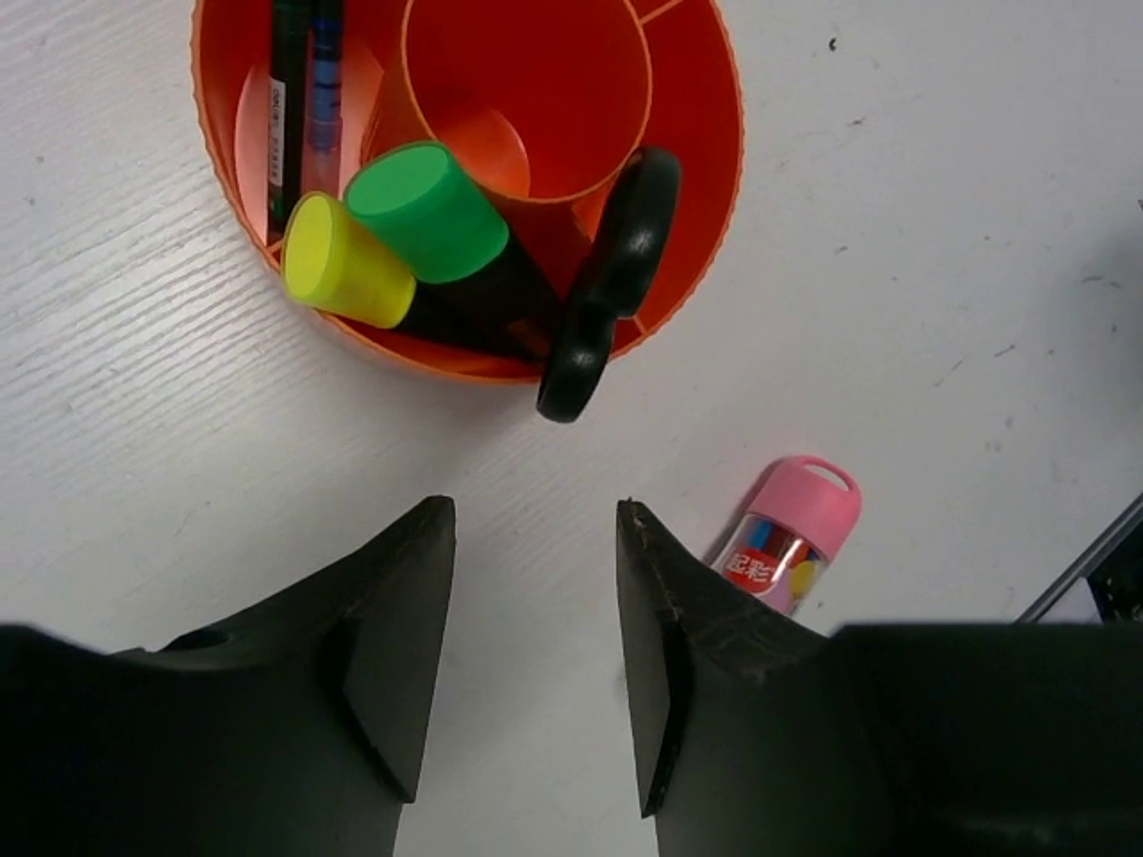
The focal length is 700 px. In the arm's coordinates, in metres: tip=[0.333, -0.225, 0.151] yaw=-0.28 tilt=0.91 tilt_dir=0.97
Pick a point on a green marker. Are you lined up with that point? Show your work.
Green marker: at (415, 197)
Spot straight below the gripper: (417, 464)
Gap right in the image ≈ -0.023 m
Gap up in the image ≈ 0.066 m
Image right, in the arm's axes = (cos(yaw), sin(yaw)) = (cos(-0.28), sin(-0.28)) = (0.961, -0.276)
Image up, in the arm's axes = (-sin(yaw), cos(yaw)) = (0.276, 0.961)
Move = gap right × image right + gap up × image up = -0.023 × (0.961, -0.276) + 0.066 × (0.276, 0.961) = (-0.004, 0.070) m
Goal = tip + move = (0.333, -0.225) + (-0.004, 0.070) = (0.329, -0.155) m
Distance to move = √((-0.004)² + 0.070²) = 0.070 m
Lined up (within 0.02 m)? 0.070 ≥ 0.02, so no
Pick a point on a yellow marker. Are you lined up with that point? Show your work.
Yellow marker: at (340, 272)
Spot straight below the gripper: (417, 464)
Gap right in the image ≈ -0.036 m
Gap up in the image ≈ 0.054 m
Image right, in the arm's axes = (cos(yaw), sin(yaw)) = (cos(-0.28), sin(-0.28)) = (0.961, -0.276)
Image up, in the arm's axes = (-sin(yaw), cos(yaw)) = (0.276, 0.961)
Move = gap right × image right + gap up × image up = -0.036 × (0.961, -0.276) + 0.054 × (0.276, 0.961) = (-0.020, 0.062) m
Goal = tip + move = (0.333, -0.225) + (-0.020, 0.062) = (0.313, -0.163) m
Distance to move = √((-0.020)² + 0.062²) = 0.065 m
Lined up (within 0.02 m)? 0.065 ≥ 0.02, so no
